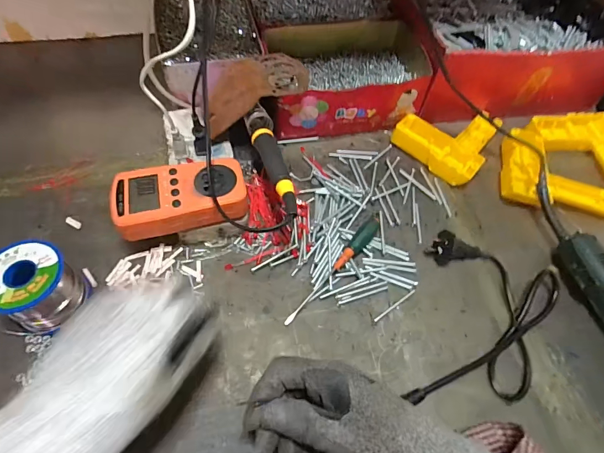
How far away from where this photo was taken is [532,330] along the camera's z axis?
380 millimetres

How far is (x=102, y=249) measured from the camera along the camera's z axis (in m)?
0.403

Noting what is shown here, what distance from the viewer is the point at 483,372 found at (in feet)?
1.182

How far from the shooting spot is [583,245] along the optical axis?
40.2cm

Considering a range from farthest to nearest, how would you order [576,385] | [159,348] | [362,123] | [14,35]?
[14,35] → [362,123] → [576,385] → [159,348]

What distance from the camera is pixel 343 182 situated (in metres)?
0.466

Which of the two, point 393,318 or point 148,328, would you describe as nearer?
point 148,328

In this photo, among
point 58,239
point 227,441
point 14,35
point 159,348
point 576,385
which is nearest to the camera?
point 159,348

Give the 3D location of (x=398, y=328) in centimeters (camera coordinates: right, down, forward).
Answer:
(9.5, 10.0, 37.8)

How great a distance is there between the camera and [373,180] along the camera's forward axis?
0.476m

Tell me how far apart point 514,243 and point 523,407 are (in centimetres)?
17.6

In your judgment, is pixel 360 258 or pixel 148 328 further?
pixel 360 258

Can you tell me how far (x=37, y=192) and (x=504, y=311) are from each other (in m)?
0.535

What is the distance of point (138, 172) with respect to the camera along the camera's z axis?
37.7cm

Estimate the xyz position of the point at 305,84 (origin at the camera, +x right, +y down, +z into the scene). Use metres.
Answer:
(0.004, -0.167, 0.436)

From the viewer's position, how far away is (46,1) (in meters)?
0.536

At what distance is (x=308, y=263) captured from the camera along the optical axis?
40.4 centimetres

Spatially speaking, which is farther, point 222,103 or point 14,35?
point 14,35

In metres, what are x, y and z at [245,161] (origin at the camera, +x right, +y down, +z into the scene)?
(-0.071, -0.083, 0.468)

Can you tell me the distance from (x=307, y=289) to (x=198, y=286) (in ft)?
0.365

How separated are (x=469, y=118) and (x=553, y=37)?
0.145 metres

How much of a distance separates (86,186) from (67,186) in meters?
0.021

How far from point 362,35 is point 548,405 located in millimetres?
500
